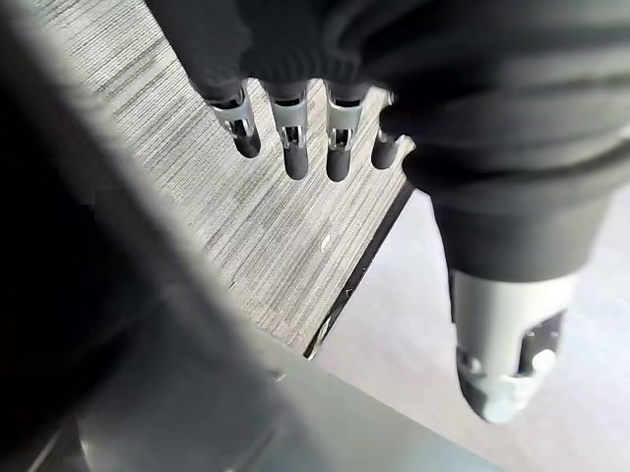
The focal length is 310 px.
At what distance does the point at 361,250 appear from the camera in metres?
1.060

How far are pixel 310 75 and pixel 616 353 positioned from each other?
0.801 metres

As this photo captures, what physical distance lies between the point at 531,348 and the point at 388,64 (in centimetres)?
6.6

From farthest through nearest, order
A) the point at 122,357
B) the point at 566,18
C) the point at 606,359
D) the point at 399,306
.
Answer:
the point at 399,306 → the point at 606,359 → the point at 122,357 → the point at 566,18

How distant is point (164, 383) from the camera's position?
0.112 metres

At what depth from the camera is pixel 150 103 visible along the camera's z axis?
0.545 meters

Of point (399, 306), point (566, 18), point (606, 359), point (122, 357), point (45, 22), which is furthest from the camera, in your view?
point (399, 306)

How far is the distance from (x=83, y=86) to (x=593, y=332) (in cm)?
102.7

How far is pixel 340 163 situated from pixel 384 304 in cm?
77.4

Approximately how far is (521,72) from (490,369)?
0.199 feet

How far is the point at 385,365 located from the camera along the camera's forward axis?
31.27 inches

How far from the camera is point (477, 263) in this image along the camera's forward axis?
0.207 ft

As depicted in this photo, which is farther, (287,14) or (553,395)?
(553,395)

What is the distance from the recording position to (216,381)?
0.121 metres

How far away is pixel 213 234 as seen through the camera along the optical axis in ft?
2.182

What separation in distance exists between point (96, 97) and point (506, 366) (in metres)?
0.641

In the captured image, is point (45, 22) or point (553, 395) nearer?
point (45, 22)

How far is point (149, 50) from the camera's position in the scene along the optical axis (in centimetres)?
53.3

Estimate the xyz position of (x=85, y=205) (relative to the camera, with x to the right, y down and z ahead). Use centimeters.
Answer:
(-8.1, -1.7, 10.7)

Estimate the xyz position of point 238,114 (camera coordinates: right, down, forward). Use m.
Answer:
(-0.034, -0.058, 0.128)

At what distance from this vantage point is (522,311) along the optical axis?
6.3 centimetres

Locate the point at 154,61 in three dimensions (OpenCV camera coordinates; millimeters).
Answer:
(-292, -340, 541)
